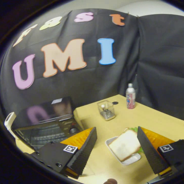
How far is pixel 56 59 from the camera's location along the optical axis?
1.887 feet

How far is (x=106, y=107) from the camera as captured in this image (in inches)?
17.46

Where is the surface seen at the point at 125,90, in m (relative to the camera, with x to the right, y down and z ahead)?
(0.373, -0.023, 0.874)

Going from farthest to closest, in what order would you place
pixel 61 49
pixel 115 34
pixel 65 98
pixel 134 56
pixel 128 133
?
pixel 134 56, pixel 115 34, pixel 61 49, pixel 65 98, pixel 128 133

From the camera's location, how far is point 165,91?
0.588m

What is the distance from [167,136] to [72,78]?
0.751 meters

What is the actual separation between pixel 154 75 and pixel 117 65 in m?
0.404

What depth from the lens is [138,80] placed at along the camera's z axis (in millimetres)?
904

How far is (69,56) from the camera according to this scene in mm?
603

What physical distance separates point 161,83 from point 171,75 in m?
0.150

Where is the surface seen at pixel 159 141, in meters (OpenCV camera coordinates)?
(0.075, 0.072, 0.060)

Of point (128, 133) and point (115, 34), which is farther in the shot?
point (115, 34)

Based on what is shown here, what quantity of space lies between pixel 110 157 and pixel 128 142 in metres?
0.122

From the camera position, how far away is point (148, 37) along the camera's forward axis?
0.556 m

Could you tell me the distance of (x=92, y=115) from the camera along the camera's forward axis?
1.728ft

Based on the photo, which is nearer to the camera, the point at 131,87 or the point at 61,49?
the point at 131,87

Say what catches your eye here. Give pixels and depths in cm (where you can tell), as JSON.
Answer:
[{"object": "white handle", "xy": [9, 122]}, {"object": "tan table", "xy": [157, 120], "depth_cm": 31.8}]

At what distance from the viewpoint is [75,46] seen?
1.942 ft
